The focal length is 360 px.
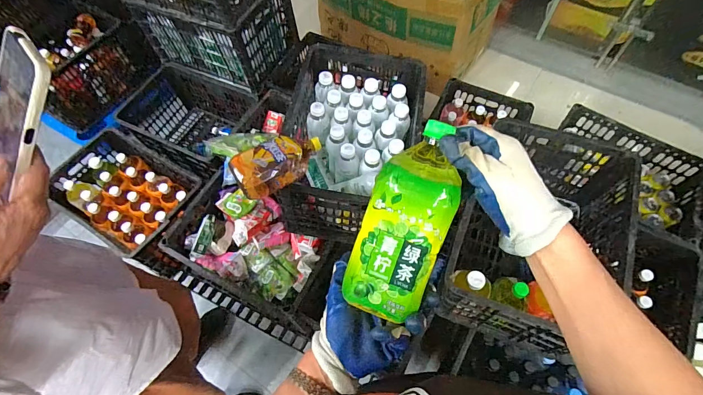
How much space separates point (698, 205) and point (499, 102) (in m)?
0.694

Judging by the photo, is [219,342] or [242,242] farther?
[219,342]

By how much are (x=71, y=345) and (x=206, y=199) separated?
2.524ft

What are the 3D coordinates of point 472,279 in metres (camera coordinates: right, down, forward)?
(0.265, 0.180, 0.778)

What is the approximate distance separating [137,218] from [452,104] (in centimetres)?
124.1

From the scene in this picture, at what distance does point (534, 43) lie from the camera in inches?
85.89

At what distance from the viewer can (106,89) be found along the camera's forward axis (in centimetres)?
167.6

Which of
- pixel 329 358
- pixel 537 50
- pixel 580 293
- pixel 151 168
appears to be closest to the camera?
pixel 580 293

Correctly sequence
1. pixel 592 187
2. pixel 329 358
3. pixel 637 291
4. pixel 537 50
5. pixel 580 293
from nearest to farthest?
pixel 580 293
pixel 329 358
pixel 592 187
pixel 637 291
pixel 537 50

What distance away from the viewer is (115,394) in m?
0.546

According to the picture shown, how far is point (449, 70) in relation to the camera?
5.657 ft

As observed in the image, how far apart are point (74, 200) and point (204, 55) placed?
714 mm

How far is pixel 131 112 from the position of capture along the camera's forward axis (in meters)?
1.471

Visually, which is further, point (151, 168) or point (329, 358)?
point (151, 168)

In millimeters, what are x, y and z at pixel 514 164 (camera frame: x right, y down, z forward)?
(153, -31, 332)

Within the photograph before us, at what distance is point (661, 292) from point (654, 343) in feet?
3.189

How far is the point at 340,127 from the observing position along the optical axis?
998 mm

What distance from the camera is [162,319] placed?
2.022 ft

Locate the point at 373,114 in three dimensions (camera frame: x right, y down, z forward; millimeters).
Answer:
(66, -244, 1047)

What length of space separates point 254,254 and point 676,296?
4.018ft

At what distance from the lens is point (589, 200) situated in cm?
96.1

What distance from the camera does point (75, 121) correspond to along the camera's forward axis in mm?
1651
